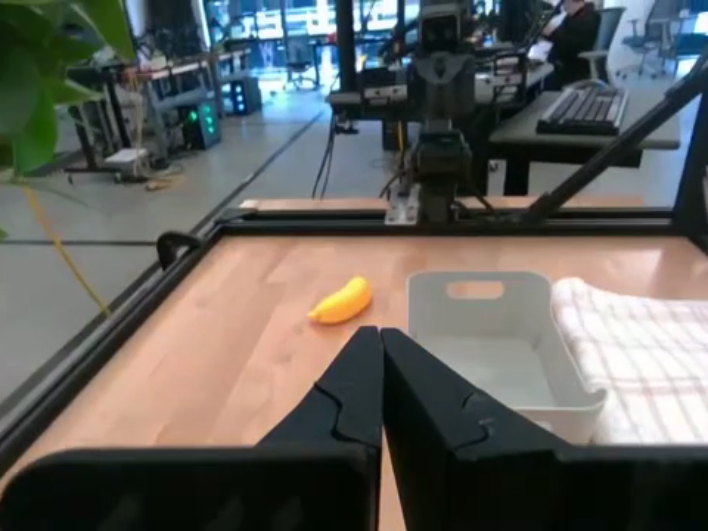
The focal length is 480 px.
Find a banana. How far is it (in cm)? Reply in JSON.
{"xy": [344, 301], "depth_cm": 55.1}
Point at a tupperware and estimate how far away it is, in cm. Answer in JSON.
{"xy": [497, 342], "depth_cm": 49.0}
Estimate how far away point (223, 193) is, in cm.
325.5
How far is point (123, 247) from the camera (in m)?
2.661
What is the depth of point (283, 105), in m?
5.245
